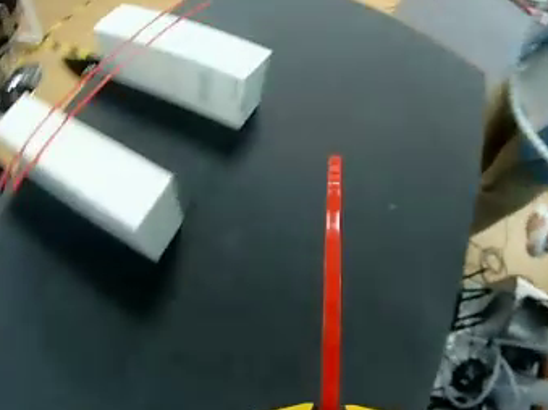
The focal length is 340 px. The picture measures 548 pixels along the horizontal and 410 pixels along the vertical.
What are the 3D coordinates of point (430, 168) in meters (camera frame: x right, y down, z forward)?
(0.259, -0.068, 0.532)

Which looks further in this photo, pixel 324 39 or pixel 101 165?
pixel 324 39

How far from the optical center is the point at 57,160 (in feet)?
1.048

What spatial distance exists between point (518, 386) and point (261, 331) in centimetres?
103.2

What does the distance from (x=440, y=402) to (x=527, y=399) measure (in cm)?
32.4

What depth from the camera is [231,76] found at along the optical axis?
0.412m

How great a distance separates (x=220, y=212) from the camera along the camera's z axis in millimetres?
441

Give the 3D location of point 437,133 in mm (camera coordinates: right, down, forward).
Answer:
(293, -142, 572)

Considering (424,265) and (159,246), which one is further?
(424,265)

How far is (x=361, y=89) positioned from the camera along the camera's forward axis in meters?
0.584

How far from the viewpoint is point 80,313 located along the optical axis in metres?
0.358

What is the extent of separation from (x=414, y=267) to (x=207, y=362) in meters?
0.307

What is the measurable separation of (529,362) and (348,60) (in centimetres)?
121.5

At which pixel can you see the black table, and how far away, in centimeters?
(230, 296), 39.7 centimeters

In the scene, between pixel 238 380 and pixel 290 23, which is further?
pixel 290 23

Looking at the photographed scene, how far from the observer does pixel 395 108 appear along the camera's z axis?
578 millimetres

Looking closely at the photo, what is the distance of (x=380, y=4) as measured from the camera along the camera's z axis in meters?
2.227

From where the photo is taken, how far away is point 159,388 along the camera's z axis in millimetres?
338
